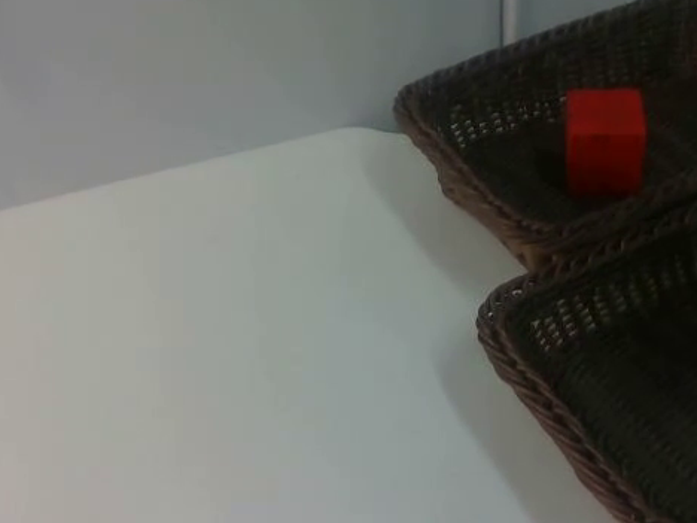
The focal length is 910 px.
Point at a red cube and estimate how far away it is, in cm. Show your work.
Position in the image: (606, 133)
Edges: (606, 90), (606, 194)
Span in pixels = 194 - 90 = 104 px
Real span ~ 6.8 cm
Distance = focal length * real span / span in pixels = 910 * 6.8 / 104 = 59.5 cm
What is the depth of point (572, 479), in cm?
50.2
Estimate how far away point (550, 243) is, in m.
0.52
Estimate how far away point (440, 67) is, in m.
0.71
